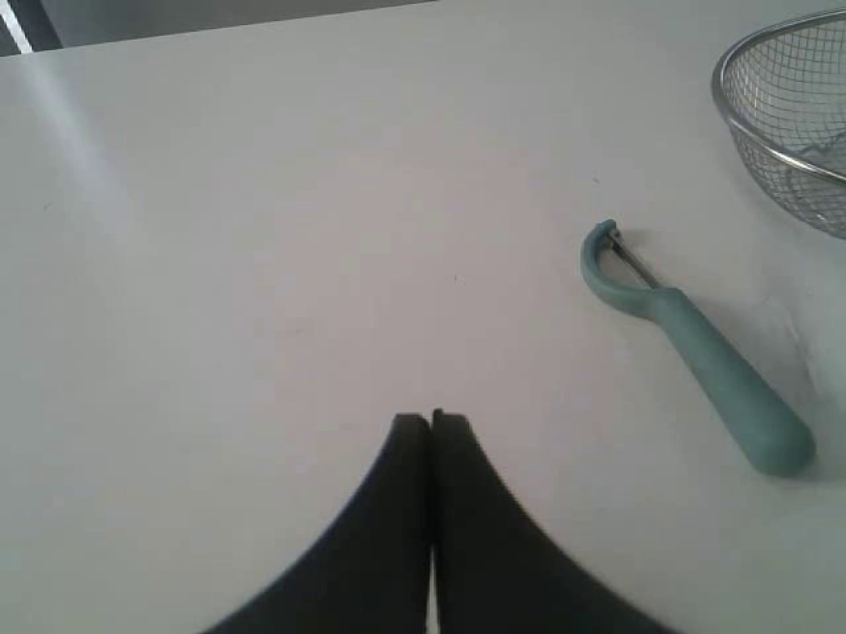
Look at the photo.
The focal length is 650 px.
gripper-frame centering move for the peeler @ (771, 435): 5.1 in right / 2.6 in down
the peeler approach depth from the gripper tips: 4.3 in
